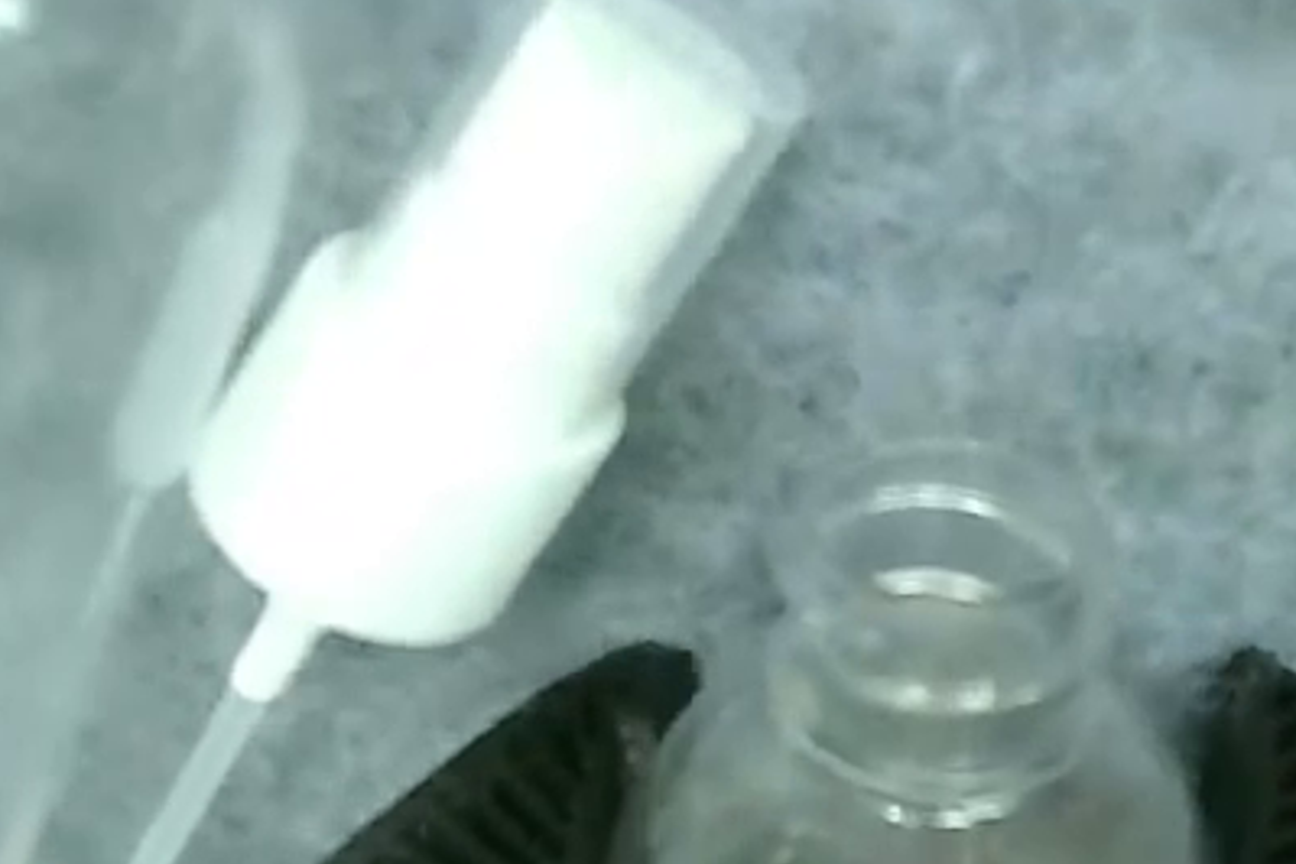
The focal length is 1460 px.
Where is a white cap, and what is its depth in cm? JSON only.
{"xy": [417, 420], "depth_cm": 8.8}
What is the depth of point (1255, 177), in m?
0.096
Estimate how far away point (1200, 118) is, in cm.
9.4
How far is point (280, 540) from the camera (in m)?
0.088
